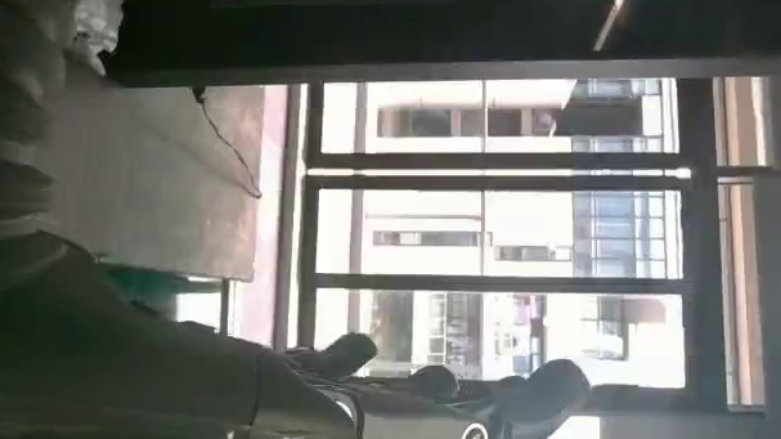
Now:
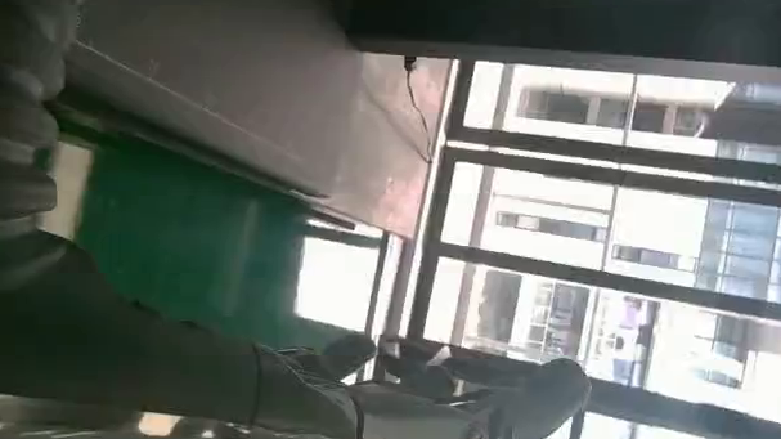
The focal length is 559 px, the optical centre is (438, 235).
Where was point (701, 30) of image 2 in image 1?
[472, 31]
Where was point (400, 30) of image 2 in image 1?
[166, 60]
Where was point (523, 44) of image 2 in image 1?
[300, 63]
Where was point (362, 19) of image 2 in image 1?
[121, 53]
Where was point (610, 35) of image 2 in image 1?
[386, 44]
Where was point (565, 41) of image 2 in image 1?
[342, 55]
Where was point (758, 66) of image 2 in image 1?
[529, 61]
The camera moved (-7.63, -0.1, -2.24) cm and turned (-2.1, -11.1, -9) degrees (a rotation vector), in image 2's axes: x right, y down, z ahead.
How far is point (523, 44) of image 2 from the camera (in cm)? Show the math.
In image 1: (300, 63)
Lens distortion: small
With the camera's turn undone = (300, 63) rotated by (2.1, 11.1, 9) degrees = (439, 34)
Shift in x = 439 - 523 = -84 px
Pixels from centre = 439 - 438 = 1 px
Depth = (focal length × move right - pixels from centre × move ahead) / shift = (559 × (-7.63) - 1 × (-2.24)) / (-84) = (-4265.17 - (-2.24)) / (-84) = -4262.93 / (-84) = 50.7 cm
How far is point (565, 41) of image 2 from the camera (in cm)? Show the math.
In image 1: (342, 55)
Lens distortion: small
With the camera's turn undone = (342, 55) rotated by (2.1, 11.1, 9) degrees = (481, 30)
Shift in x = 481 - 565 = -84 px
Pixels from centre = 481 - 438 = 43 px
Depth = (focal length × move right - pixels from centre × move ahead) / shift = (559 × (-7.63) - 43 × (-2.24)) / (-84) = (-4265.17 - (-96.32)) / (-84) = -4168.85 / (-84) = 49.6 cm
